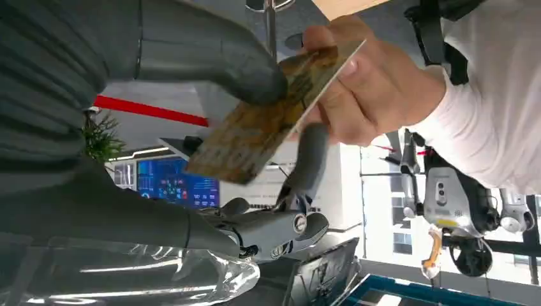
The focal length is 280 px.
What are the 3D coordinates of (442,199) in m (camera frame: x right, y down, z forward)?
(0.991, 0.257, 1.583)

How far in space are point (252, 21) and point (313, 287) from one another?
251.6cm

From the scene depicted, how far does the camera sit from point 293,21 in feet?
6.76

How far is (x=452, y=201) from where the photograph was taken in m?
1.53

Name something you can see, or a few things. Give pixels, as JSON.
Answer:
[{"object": "card", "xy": [268, 118]}]

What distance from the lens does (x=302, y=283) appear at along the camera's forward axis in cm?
263.5

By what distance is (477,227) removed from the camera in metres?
1.45

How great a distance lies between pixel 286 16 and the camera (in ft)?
6.56

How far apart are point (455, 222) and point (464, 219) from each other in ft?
0.17

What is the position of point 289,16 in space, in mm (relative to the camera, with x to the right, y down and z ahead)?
(133, -1004, 1987)

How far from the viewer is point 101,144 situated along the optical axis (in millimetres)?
2633

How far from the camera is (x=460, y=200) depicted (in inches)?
58.85

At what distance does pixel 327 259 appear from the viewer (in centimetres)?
299.7

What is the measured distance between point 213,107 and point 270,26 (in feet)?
2.64
